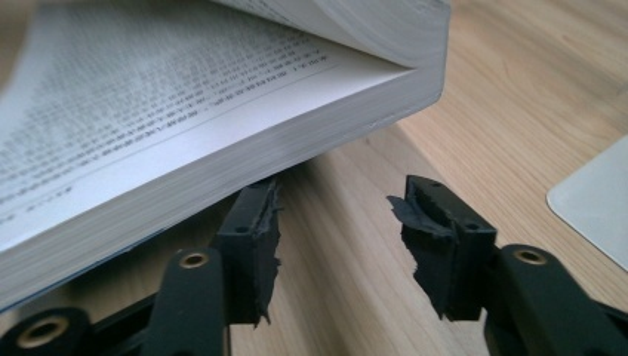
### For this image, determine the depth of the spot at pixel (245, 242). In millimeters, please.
I'd estimate 69 mm.

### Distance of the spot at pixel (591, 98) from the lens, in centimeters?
Roughly 19.2 cm.

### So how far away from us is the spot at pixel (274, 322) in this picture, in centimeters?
I'd estimate 12.0 cm.

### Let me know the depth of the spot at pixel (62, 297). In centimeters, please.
12.7 cm, roughly.

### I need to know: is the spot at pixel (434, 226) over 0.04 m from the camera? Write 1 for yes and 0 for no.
1

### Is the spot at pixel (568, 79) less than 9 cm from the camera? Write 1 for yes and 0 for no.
0

